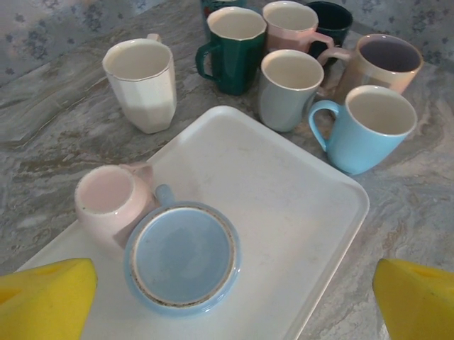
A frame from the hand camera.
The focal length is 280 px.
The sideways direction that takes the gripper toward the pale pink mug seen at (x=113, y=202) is left.
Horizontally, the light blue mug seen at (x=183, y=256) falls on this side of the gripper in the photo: left
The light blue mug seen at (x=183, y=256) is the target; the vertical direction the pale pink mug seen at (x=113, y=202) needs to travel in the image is down.
